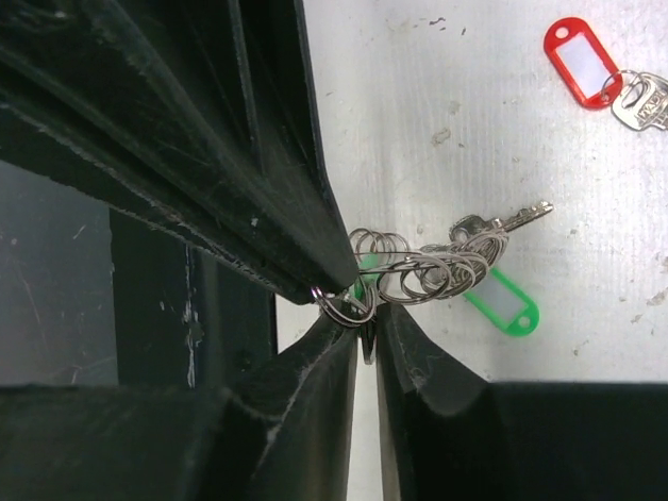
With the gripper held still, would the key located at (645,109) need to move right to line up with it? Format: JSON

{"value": false}

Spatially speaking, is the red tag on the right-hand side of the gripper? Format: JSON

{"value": true}

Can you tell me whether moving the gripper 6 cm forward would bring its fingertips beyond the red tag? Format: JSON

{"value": false}

